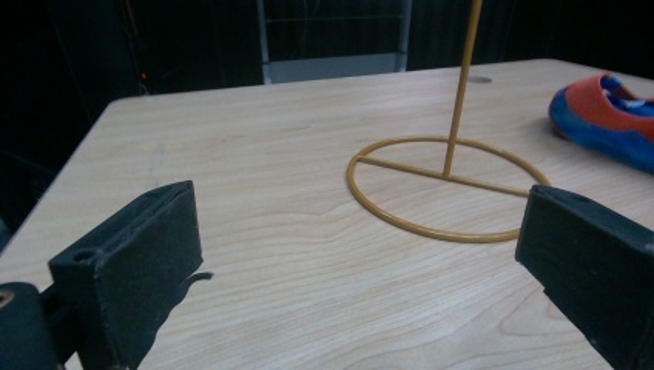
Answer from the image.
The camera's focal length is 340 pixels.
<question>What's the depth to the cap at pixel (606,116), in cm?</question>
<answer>Somewhere near 29 cm.</answer>
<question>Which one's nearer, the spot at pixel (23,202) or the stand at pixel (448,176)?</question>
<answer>The nearer one is the stand at pixel (448,176).</answer>
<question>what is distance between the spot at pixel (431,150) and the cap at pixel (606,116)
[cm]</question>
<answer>15 cm</answer>
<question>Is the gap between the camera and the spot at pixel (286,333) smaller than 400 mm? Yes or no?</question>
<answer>yes</answer>
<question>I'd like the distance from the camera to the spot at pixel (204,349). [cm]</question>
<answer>Around 15 cm.</answer>
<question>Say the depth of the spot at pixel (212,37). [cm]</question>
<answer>Approximately 148 cm.</answer>
